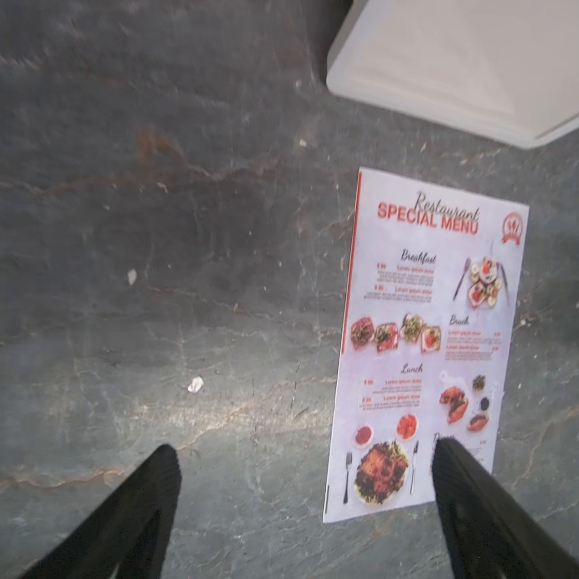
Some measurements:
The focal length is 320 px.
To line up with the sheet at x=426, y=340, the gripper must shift right.
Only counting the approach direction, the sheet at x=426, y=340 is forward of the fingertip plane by 116 millimetres.
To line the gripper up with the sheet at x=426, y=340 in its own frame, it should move 84 millimetres to the right and 44 millimetres down.
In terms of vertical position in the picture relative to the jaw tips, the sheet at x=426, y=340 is further up.
